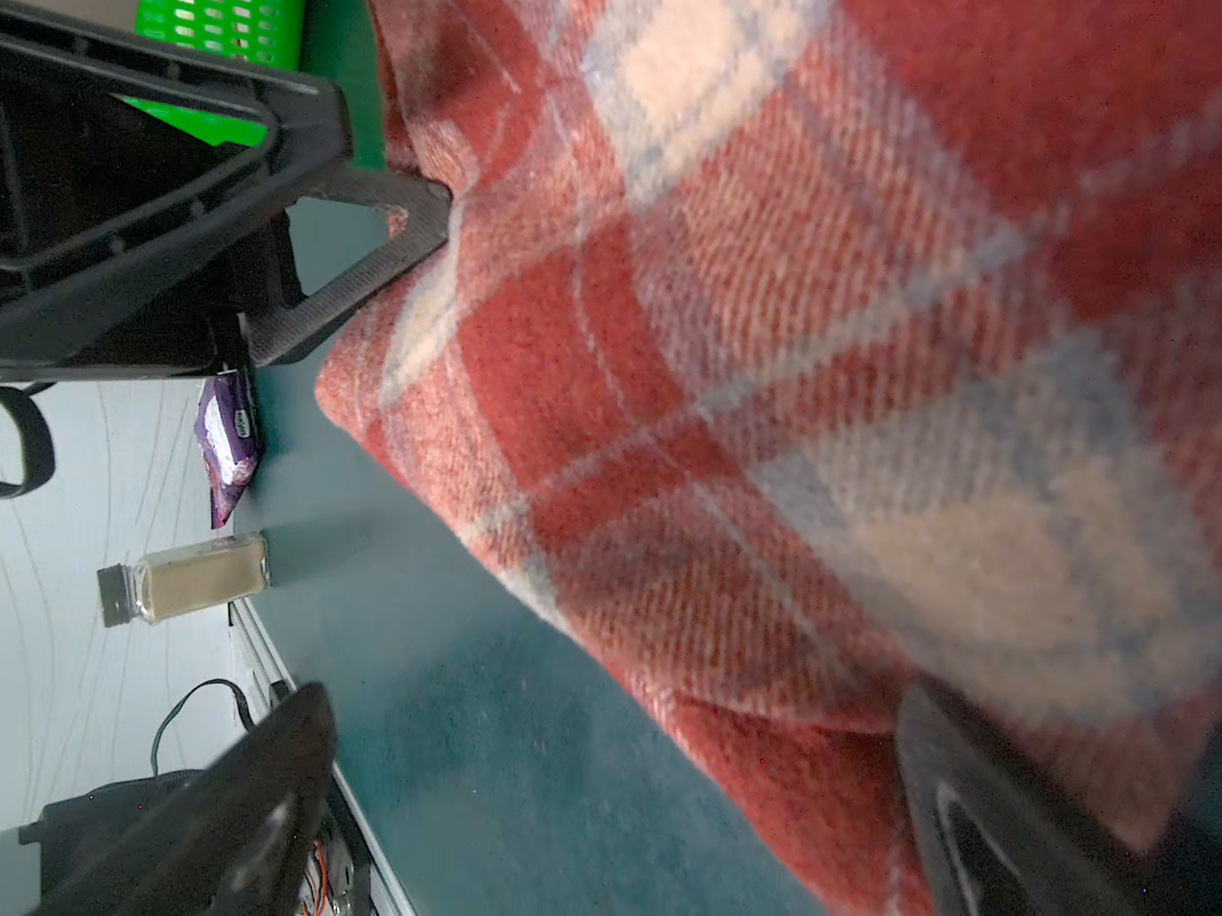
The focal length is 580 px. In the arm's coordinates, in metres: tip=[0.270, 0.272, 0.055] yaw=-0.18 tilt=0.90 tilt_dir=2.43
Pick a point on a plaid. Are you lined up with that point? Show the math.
Plaid: pixel (892, 356)
Going straight down, the gripper lands at: (690, 674)
Offset right in the picture ≈ 0.035 m
Offset up in the picture ≈ 0.057 m
Picture right, in the arm's axes = (cos(yaw), sin(yaw)) = (cos(-0.18), sin(-0.18)) = (0.984, -0.179)
Picture up, in the arm's axes = (-sin(yaw), cos(yaw)) = (0.179, 0.984)
Move = offset right × picture right + offset up × picture up = 0.035 × (0.984, -0.179) + 0.057 × (0.179, 0.984) = (0.045, 0.050) m
Target = tip + move = (0.270, 0.272) + (0.045, 0.050) = (0.315, 0.322) m
Length of the move = √(0.045² + 0.050²) = 0.067 m
Lined up (within 0.02 m)? 0.067 ≥ 0.02, so no
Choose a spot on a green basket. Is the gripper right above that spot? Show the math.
Green basket: pixel (229, 7)
Going straight down, the gripper lands at: (690, 674)
Offset right in the picture ≈ -0.292 m
Offset up in the picture ≈ 0.226 m
Picture right, in the arm's axes = (cos(yaw), sin(yaw)) = (cos(-0.18), sin(-0.18)) = (0.984, -0.179)
Picture up, in the arm's axes = (-sin(yaw), cos(yaw)) = (0.179, 0.984)
Move = offset right × picture right + offset up × picture up = -0.292 × (0.984, -0.179) + 0.226 × (0.179, 0.984) = (-0.247, 0.275) m
Target = tip + move = (0.270, 0.272) + (-0.247, 0.275) = (0.023, 0.547) m
Length of the move = √((-0.247)² + 0.275²) = 0.370 m
Lined up (within 0.02 m)? 0.370 ≥ 0.02, so no
